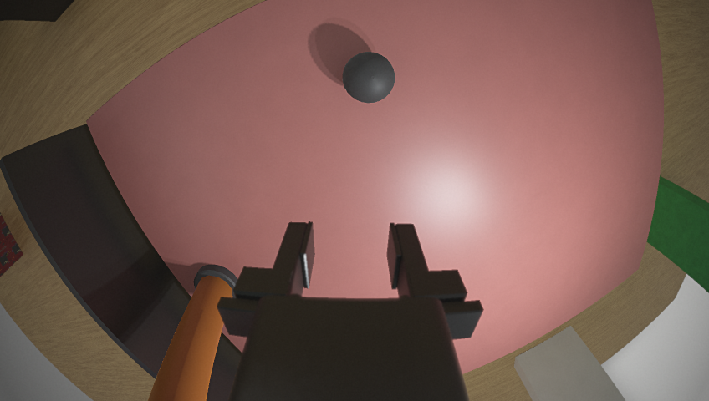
Which of the ball at pixel (368, 77) and the spot at pixel (535, 150) is the camera farther from?
=> The spot at pixel (535, 150)
Tell which is farther away: the spot at pixel (117, 27) or the spot at pixel (349, 22).
=> The spot at pixel (117, 27)
please estimate depth for the spot at pixel (115, 139)
Answer in metres.
=> 0.359 m
What's the spatial distance between the spot at pixel (117, 27) and the ball at pixel (368, 77)? Answer in metres.
=> 1.274 m
